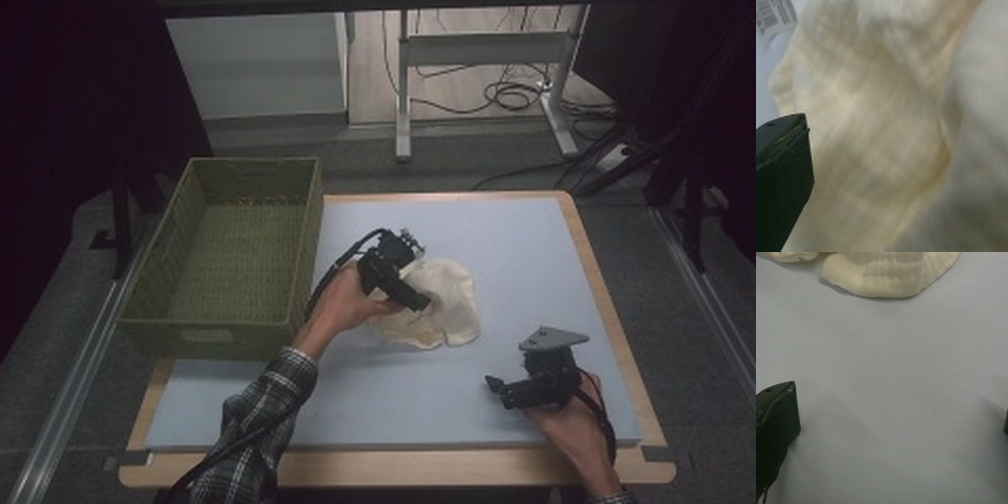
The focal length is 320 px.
Now determine: the white barcode tag at pixel column 766, row 3 or the spot at column 873, row 204, which is farther from the camera?
The white barcode tag at pixel column 766, row 3.

Need the closer of the spot at column 907, row 43 and the spot at column 760, row 175 to the camera.
The spot at column 760, row 175.

Camera distance of the spot at column 910, row 184? Give it in inches. No need to be exact. Say it as you would aloud.
Six inches.

